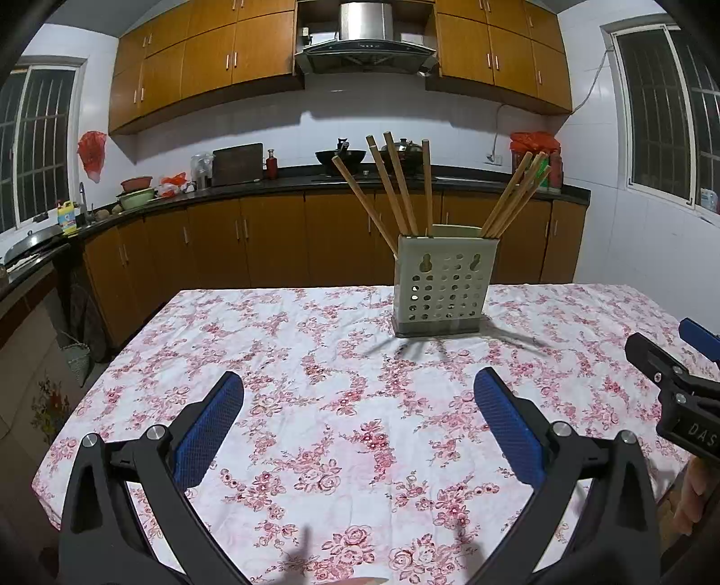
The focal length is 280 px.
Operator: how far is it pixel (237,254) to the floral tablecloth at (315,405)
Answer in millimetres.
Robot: Between pixel (237,254) and the floral tablecloth at (315,405), the distance is 1490 mm.
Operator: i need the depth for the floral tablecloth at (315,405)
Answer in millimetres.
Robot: The floral tablecloth at (315,405) sits 270 mm from the camera.
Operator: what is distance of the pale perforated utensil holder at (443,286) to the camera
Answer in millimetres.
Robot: From the look of it, the pale perforated utensil holder at (443,286) is 354 mm from the camera.
